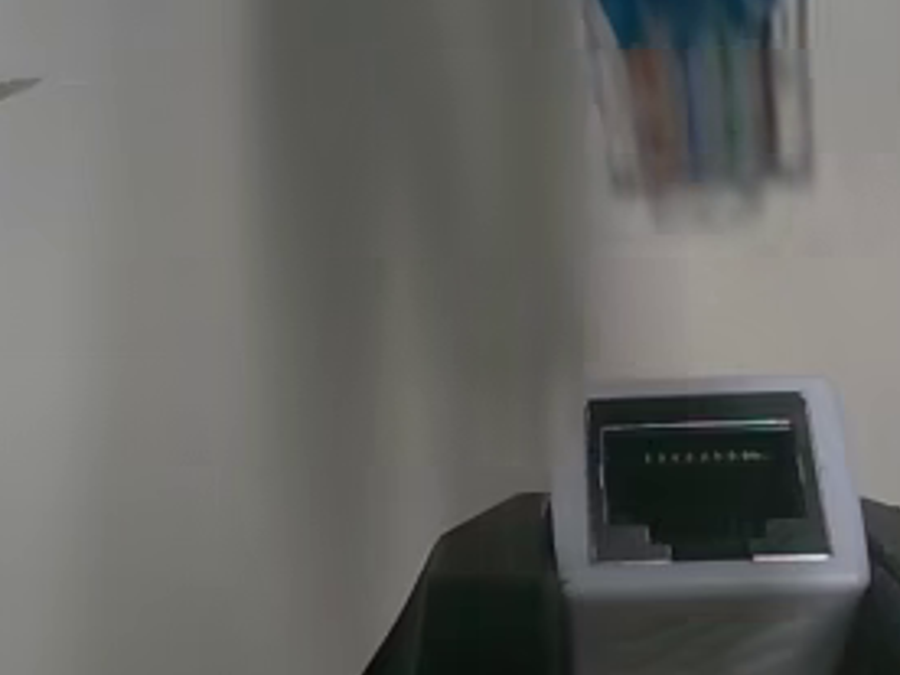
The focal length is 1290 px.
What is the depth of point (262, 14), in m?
0.140
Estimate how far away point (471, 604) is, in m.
0.076
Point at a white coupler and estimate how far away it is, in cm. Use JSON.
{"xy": [705, 578], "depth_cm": 8.1}
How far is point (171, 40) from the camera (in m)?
0.138
